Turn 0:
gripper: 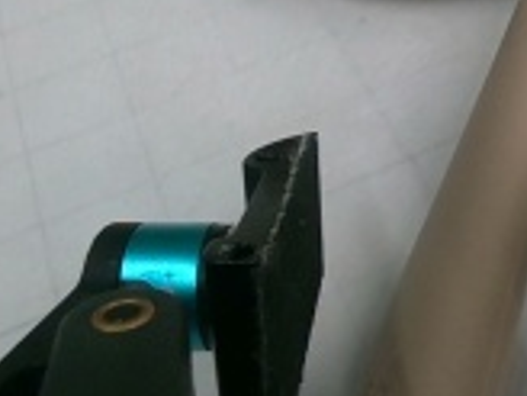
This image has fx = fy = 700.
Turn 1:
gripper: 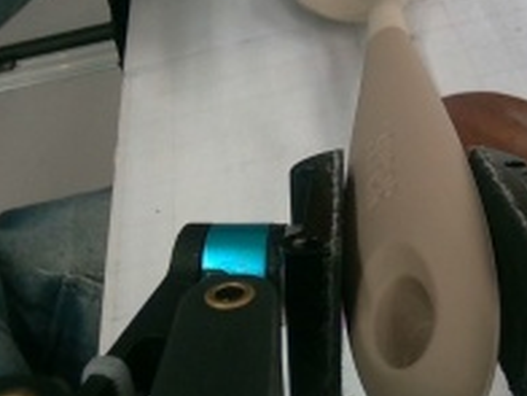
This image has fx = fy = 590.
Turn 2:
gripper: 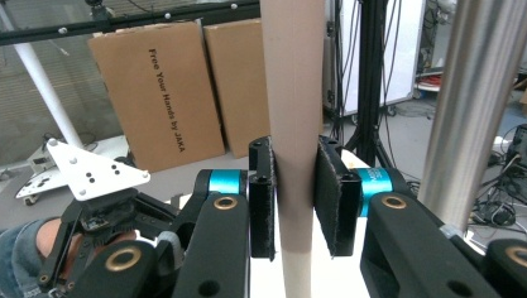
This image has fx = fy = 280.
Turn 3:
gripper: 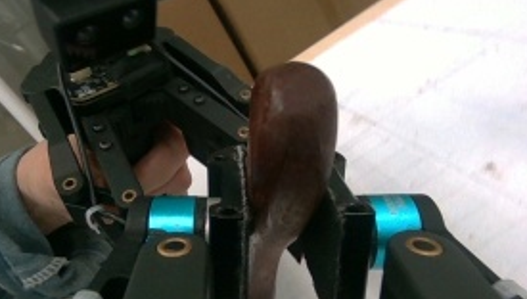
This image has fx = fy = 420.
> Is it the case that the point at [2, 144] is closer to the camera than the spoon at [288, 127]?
No
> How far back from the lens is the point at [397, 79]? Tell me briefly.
Estimated at 38.1 centimeters.
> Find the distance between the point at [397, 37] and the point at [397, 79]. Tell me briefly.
About 9.1 centimeters apart.
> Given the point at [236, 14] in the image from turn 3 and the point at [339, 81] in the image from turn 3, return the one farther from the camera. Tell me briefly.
That would be the point at [236, 14] in the image from turn 3.
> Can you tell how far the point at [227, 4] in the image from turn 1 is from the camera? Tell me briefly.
It's roughly 33.3 centimeters from the lens.
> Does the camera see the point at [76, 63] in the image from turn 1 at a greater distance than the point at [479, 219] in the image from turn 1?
Yes
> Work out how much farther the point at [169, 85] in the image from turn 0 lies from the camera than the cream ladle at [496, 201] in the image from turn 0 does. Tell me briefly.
7.6 centimeters.
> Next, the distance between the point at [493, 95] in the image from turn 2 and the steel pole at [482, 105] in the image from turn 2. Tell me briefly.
They're about 0.4 centimeters apart.
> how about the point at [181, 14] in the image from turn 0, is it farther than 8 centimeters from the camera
Yes
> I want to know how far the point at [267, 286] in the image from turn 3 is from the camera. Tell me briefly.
Depth: 11.2 centimeters.
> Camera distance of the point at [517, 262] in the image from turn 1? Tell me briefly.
The camera is 7.2 centimeters from the point at [517, 262] in the image from turn 1.
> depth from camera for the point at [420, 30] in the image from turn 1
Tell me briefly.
Roughly 28.1 centimeters.
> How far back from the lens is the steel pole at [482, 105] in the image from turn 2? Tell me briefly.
8.4 centimeters, roughly.
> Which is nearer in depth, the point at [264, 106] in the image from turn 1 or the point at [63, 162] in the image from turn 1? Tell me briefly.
The point at [264, 106] in the image from turn 1 is the nearer one.
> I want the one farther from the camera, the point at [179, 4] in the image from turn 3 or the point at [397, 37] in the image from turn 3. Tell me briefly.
The point at [179, 4] in the image from turn 3.
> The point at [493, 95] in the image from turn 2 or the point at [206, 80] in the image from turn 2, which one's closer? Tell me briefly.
Closer: the point at [493, 95] in the image from turn 2
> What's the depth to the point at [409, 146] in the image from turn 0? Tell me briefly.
Depth: 14.0 centimeters.
